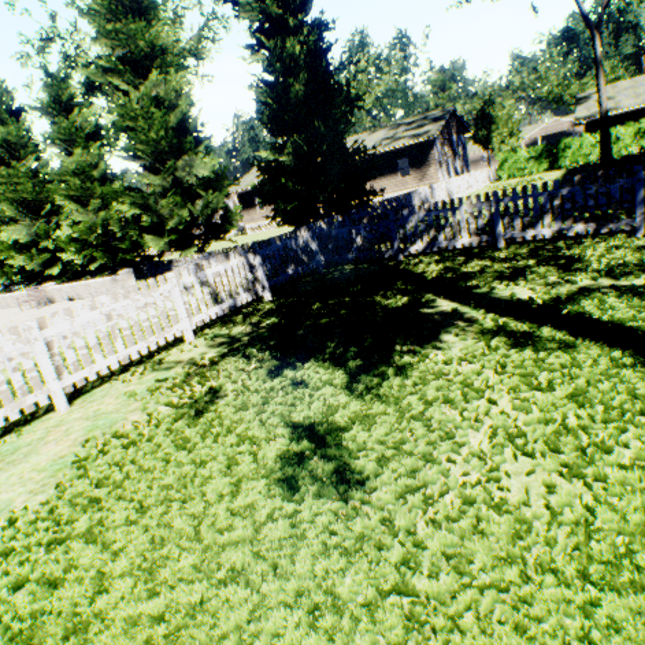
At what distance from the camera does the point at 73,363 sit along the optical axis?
673cm

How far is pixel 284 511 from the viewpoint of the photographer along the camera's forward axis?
3302mm

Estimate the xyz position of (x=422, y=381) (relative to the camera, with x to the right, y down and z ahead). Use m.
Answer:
(1.09, 0.64, 4.86)

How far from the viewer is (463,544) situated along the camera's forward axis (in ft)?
8.86

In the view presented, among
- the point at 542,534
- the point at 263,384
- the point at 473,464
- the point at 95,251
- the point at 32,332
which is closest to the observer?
the point at 542,534

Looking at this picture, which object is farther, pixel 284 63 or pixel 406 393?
pixel 284 63

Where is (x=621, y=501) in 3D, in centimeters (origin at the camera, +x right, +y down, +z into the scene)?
(184, 111, 282)

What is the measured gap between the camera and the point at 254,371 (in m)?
6.19

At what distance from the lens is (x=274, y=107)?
1506 centimetres

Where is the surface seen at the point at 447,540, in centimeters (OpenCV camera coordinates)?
(76, 133, 275)

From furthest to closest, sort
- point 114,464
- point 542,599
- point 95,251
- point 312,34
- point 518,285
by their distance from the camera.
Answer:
point 95,251 > point 312,34 > point 518,285 > point 114,464 > point 542,599

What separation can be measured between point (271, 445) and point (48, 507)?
213 cm

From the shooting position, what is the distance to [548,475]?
10.1ft

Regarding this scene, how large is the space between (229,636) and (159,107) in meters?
20.0

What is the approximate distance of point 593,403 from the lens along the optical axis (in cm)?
379

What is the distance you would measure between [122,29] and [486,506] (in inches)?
800

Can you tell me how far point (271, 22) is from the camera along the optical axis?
15.0m

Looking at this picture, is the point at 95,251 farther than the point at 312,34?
Yes

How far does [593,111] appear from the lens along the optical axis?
33374 mm

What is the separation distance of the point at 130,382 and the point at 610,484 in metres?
6.56

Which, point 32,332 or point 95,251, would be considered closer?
point 32,332

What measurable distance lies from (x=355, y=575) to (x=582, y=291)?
18.8ft

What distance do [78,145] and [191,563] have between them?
76.0 feet
